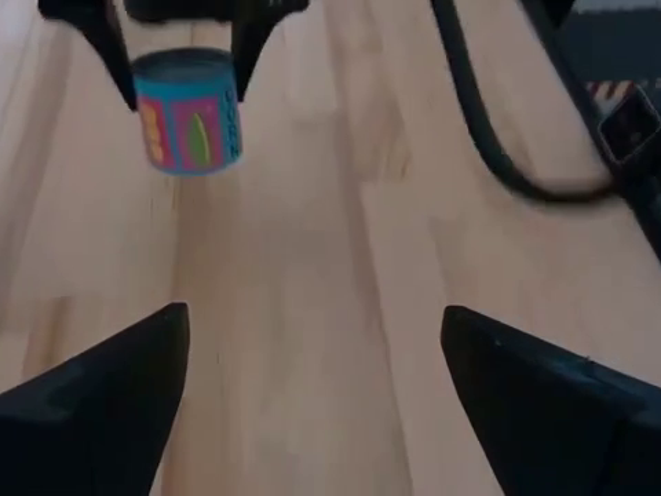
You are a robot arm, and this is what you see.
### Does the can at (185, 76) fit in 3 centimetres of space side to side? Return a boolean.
False

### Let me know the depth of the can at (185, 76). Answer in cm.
24.1

